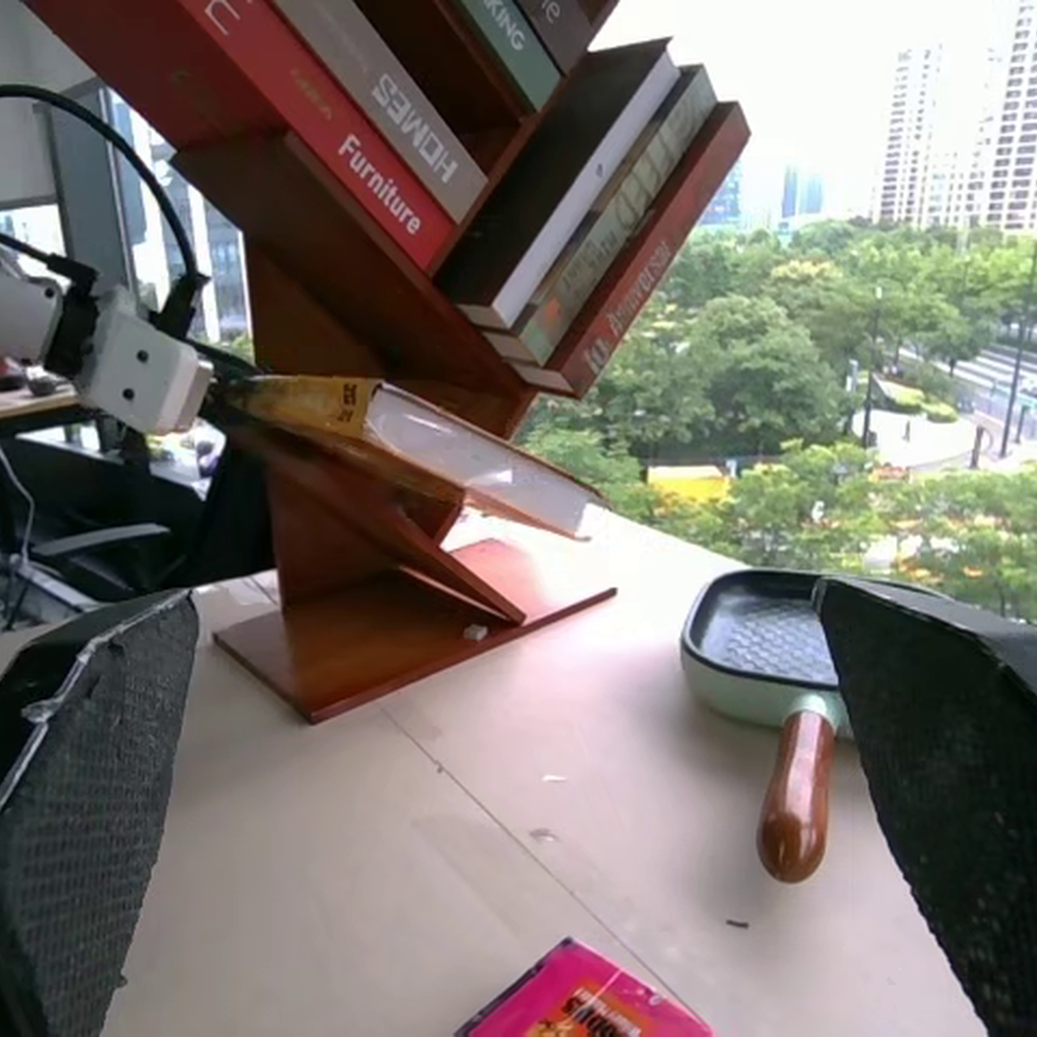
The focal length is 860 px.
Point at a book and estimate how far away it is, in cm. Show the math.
Location: (573, 152)
Opposite edges: (465, 313), (646, 44)
Size in pixels = √((646 - 465)² + (313 - 44)²) = 324 px
Real size ≈ 19.1 cm
Distance from the camera = focal length · real size / size in pixels = 860 · 19.1 / 324 = 50.7 cm
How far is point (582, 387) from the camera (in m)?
0.525
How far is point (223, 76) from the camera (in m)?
0.413
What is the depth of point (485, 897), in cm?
37.3
